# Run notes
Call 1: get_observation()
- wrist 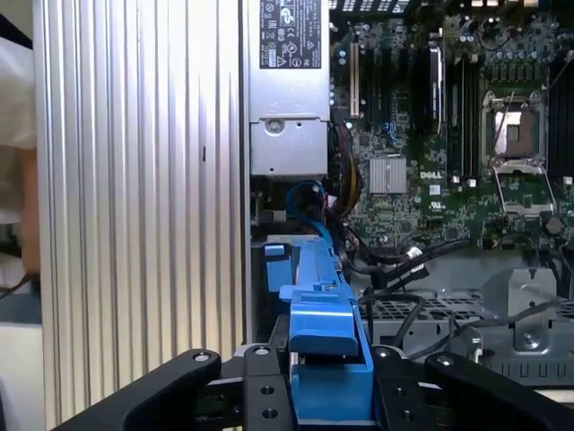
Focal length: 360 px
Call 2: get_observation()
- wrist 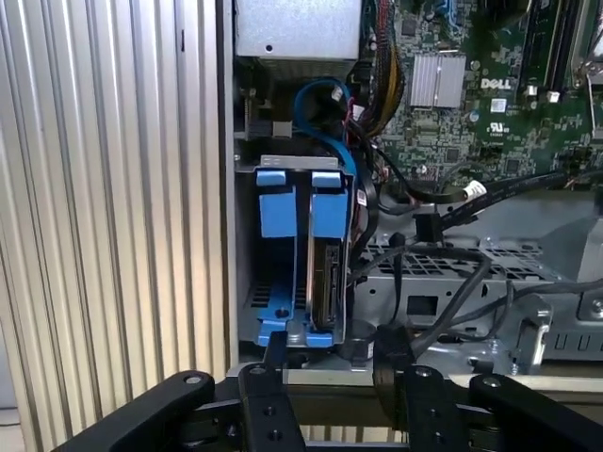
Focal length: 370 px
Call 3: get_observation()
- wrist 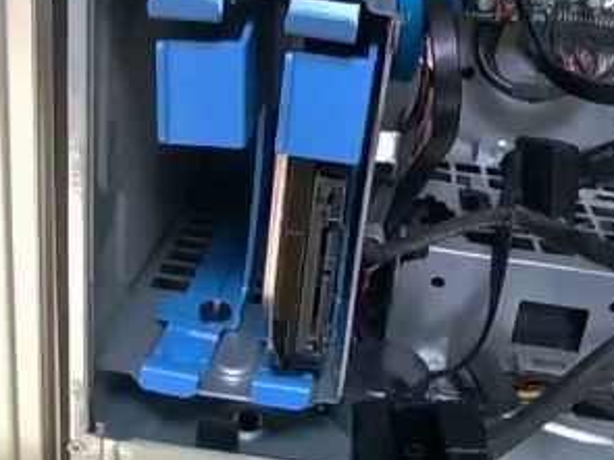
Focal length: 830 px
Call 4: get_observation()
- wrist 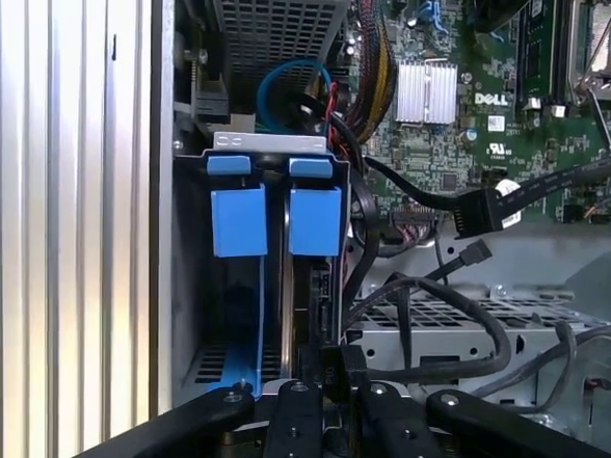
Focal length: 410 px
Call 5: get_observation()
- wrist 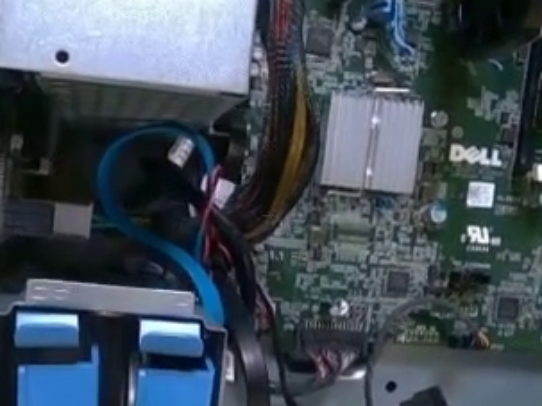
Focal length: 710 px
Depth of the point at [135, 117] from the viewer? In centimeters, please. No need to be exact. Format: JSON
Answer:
{"answer_cm": 22}
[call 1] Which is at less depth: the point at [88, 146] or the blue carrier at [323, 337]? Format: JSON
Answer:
{"answer": "blue carrier at [323, 337]"}
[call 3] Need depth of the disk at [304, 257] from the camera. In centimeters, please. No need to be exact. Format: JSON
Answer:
{"answer_cm": 22}
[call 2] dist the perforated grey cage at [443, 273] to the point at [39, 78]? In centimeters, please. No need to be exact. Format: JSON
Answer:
{"answer_cm": 40}
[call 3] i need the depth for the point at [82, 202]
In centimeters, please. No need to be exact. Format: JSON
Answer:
{"answer_cm": 20}
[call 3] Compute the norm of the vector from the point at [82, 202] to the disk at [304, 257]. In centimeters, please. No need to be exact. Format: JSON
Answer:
{"answer_cm": 6}
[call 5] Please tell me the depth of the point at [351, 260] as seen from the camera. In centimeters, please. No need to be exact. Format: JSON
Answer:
{"answer_cm": 34}
